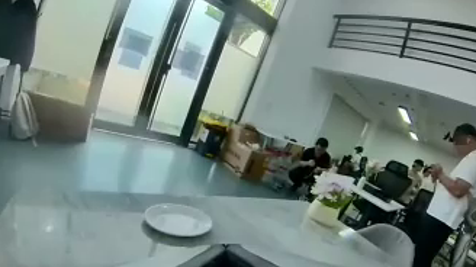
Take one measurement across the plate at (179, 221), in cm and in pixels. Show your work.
Actual span ≈ 17.4 cm
Edge pixels: (143, 216), (213, 225)
Span in pixels = √((213 − 143)² + (225 − 216)²) = 71 px
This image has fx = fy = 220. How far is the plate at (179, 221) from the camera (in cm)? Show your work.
Distance = focal length × actual span ÷ span in pixels = 220 × 17.4 ÷ 71 = 53.9 cm
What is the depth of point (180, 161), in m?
2.922
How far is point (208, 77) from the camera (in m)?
3.388
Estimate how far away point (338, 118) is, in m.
5.508
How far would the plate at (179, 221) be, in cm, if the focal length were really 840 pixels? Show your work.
Distance = focal length × actual span ÷ span in pixels = 840 × 17.4 ÷ 71 = 205.9 cm
